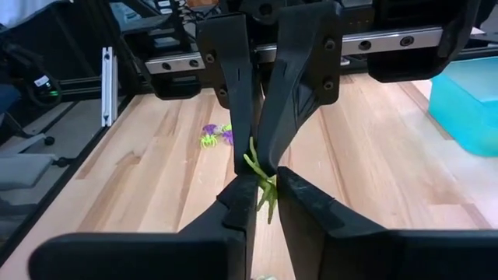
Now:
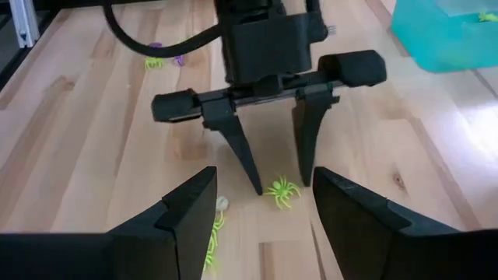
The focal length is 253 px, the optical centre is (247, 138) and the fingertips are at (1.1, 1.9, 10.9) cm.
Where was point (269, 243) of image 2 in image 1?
out of view
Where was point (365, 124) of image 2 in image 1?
[414, 208]
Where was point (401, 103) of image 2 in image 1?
[451, 186]
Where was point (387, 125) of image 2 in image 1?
[440, 210]
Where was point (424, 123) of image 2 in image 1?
[479, 208]
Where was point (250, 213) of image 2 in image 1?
out of view
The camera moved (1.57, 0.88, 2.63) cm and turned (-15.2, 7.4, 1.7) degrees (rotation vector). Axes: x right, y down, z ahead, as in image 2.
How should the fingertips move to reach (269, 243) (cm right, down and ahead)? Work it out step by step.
Match in image 1: out of view, so can't triangulate
Depth ≈ 19.7 cm
Right of the camera = (x − centre x) × depth / focal length = (269 − 247) × 19.7 / 253 = 1.7 cm
Down from the camera = (y − centre y) × depth / focal length = (243 − 138) × 19.7 / 253 = 8.2 cm
Offset = (right, down, depth) − fingertips = (1.7, 8.2, 19.7) − (1.1, 1.9, 10.9) = (0.6, 6.3, 8.8) cm
Between the fingers? no
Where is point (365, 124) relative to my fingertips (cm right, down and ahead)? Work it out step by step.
Match in image 1: (414, 208)
Lens distortion: small
Without the rotation = (414, 208) rotated by (15.2, -7.4, -1.7) degrees = (367, 133)
Disparity in y = 133 − 124 = 9 px, too small to triangulate
Depth ≈ 25.8 cm
Right of the camera = (x − centre x) × depth / focal length = (365 − 247) × 25.8 / 253 = 12.0 cm
Down from the camera = (y − centre y) × depth / focal length = (124 − 138) × 25.8 / 253 = -1.4 cm
Offset = (right, down, depth) − fingertips = (12.0, -1.4, 25.8) − (1.1, 1.9, 10.9) = (10.9, -3.3, 14.9) cm
Between the fingers? no
